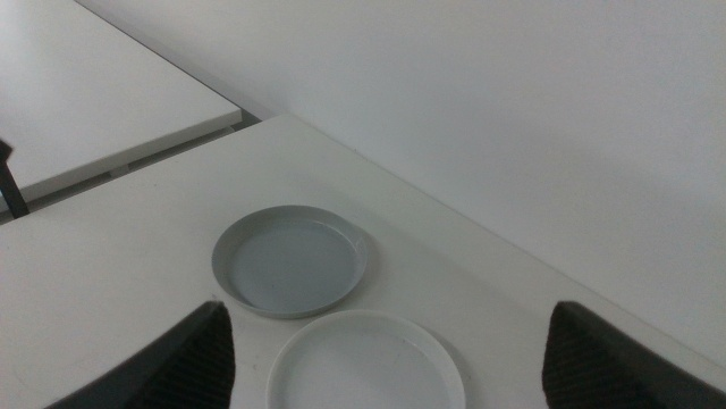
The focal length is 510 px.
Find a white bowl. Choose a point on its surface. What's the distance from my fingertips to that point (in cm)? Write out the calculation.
Where the fingertips would meet: at (391, 340), depth ≈ 11.9 cm
White bowl: at (365, 364), depth ≈ 52.9 cm
Forward = object depth - fingertip depth = 52.9 - 11.9 = 41.0 cm
Right of the fingertips ≈ -0.4 cm
Down from the fingertips ≈ 13.3 cm
Straight-line distance = √(forward² + right² + down²) = √(41.0² + (-0.4)² + 13.3²) = 43.1 cm
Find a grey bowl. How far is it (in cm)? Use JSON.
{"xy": [293, 261], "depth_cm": 62.8}
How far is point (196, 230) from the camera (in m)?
0.657
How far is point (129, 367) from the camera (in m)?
0.086
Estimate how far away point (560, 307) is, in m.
0.113
